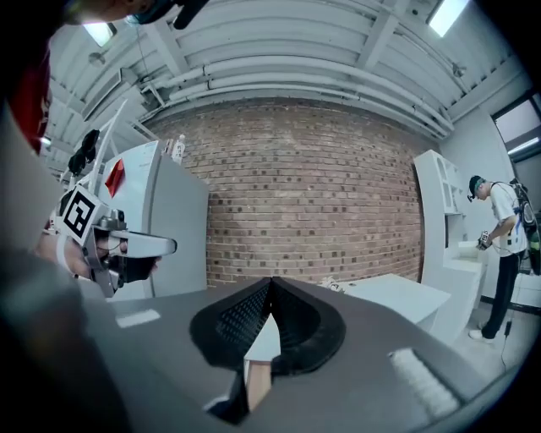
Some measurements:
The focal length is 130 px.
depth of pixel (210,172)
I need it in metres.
1.00
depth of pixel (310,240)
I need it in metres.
0.92
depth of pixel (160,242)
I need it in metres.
0.15
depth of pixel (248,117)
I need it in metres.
1.06
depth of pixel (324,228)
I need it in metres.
0.93
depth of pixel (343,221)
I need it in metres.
0.93
